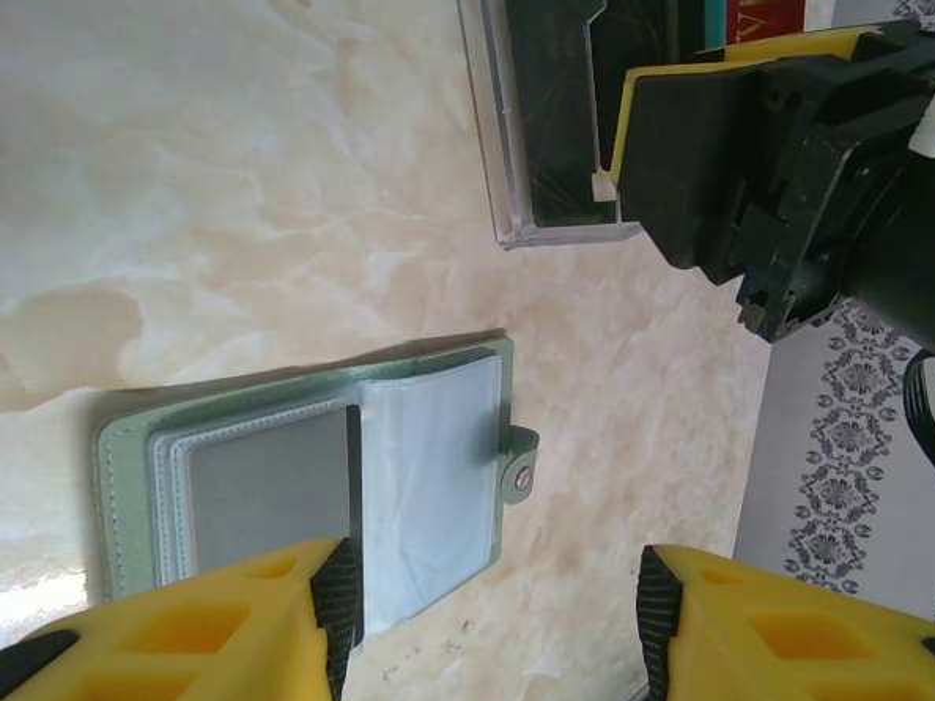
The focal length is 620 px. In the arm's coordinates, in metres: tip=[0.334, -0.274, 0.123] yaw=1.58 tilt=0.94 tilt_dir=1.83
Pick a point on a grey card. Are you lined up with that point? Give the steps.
Grey card: at (268, 490)
Where the gripper would land if lowered straight down: (180, 423)
Error right in the image ≈ 0.019 m
Error up in the image ≈ -0.025 m
Image right, in the arm's axes = (cos(yaw), sin(yaw)) = (cos(1.58), sin(1.58)) = (-0.009, 1.000)
Image up, in the arm's axes = (-sin(yaw), cos(yaw)) = (-1.000, -0.009)
Move = error right * image right + error up * image up = 0.019 * (-0.009, 1.000) + (-0.025) * (-1.000, -0.009) = (0.025, 0.019) m
Target = tip + move = (0.334, -0.274) + (0.025, 0.019) = (0.359, -0.255) m
Distance to move = sqrt(0.025^2 + 0.019^2) = 0.031 m
Lined up (within 0.02 m)? 0.031 >= 0.02, so no
